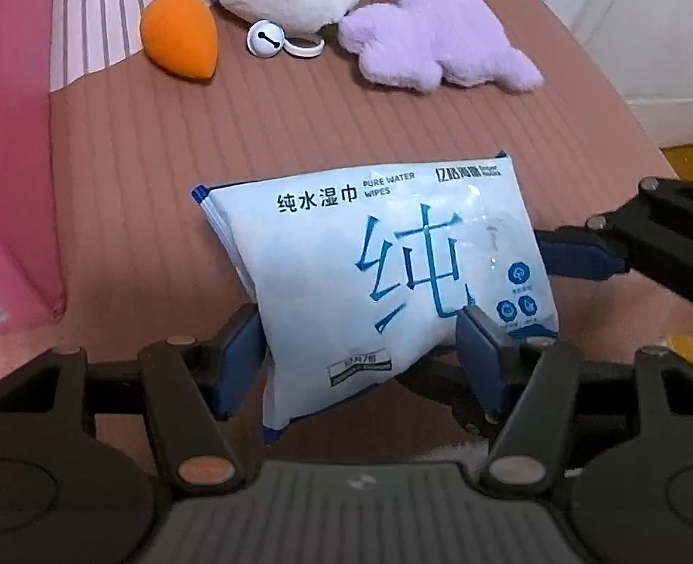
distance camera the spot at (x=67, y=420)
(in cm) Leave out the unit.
7.1

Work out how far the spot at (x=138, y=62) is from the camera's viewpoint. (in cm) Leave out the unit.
25.7

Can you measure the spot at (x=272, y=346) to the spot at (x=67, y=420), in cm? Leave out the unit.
8.6

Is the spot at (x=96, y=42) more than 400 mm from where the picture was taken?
No

